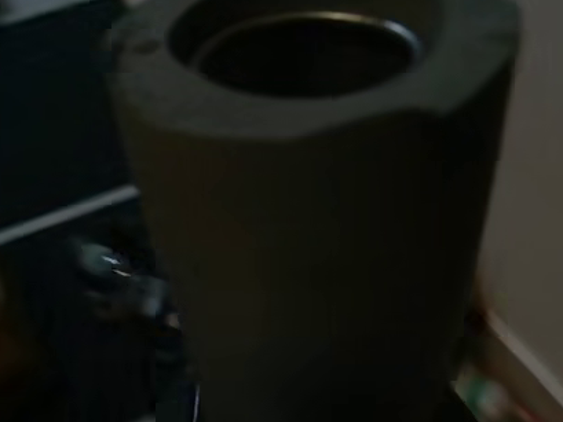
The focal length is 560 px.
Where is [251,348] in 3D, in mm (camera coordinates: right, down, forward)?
(-3, 15, 62)

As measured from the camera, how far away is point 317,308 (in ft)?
0.188

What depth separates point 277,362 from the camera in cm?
6.2

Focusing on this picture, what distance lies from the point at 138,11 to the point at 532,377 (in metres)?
0.880

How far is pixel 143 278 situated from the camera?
110.1 centimetres

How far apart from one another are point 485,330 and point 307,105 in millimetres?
896

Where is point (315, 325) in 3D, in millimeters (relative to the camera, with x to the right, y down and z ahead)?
(3, 12, 59)

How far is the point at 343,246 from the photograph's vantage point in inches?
2.07

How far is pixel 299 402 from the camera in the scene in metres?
0.065

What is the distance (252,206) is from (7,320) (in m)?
0.962

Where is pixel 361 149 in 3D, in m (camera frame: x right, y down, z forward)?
(0.007, -0.005, 0.047)

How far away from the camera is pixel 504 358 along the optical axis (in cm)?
84.9

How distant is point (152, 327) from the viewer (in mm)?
1032

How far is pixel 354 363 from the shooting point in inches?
2.46

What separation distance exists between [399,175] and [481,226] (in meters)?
0.017

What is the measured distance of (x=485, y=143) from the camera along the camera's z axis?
0.053 meters
